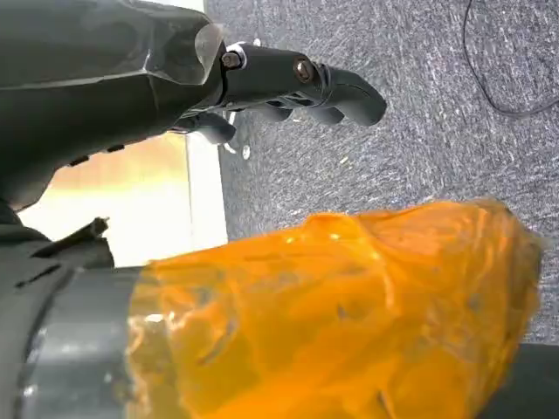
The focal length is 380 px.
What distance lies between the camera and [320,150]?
2.845 ft

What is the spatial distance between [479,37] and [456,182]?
0.706 feet

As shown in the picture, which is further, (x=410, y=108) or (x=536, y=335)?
(x=410, y=108)

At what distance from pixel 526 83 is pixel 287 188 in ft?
1.91

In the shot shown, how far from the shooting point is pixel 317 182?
87.5cm

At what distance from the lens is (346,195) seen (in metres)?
0.79

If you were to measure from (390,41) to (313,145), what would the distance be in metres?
0.28

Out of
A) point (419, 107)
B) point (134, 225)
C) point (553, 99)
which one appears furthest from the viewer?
point (134, 225)

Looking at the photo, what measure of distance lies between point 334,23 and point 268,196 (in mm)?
470

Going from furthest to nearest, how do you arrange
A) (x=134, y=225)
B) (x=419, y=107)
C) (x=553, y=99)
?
(x=134, y=225)
(x=419, y=107)
(x=553, y=99)

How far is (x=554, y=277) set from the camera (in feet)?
1.54

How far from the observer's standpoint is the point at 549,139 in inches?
18.60

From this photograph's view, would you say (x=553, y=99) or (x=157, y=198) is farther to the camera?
(x=157, y=198)

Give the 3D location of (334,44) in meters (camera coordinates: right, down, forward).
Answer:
(0.120, -0.365, 0.824)

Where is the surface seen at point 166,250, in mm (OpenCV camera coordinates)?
(-383, 137, 1262)

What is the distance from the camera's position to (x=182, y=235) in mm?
1293

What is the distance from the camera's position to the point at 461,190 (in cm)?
57.4

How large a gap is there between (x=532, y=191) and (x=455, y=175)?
11.2cm

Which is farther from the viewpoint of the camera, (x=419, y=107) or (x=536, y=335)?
(x=419, y=107)

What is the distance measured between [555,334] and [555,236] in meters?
0.12

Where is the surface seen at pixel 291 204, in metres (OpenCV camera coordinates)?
(0.030, -0.012, 0.964)

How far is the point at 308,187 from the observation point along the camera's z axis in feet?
2.96

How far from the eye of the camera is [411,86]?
65.1 centimetres
